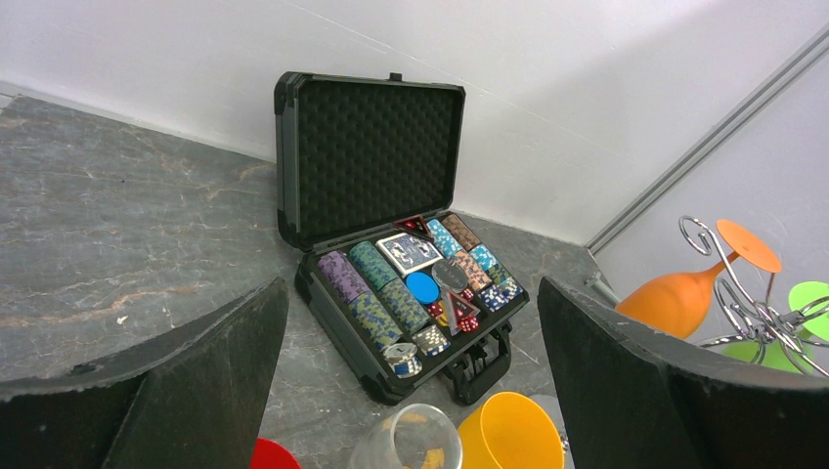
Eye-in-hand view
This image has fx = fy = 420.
In the frame, is the red bowl at x=272, y=449 left or right of the gripper jaws?
Answer: left
To get the blue disc onto the red bowl at x=272, y=449, is the required image direction down or up?
Answer: down
Which way, left or right, should the red bowl at x=272, y=449 be dragged across the image to reach the blue disc?
Answer: right
In comparison to the blue disc, how is the red bowl at x=272, y=449 placed relative to the camera: closer or farther?
Answer: closer
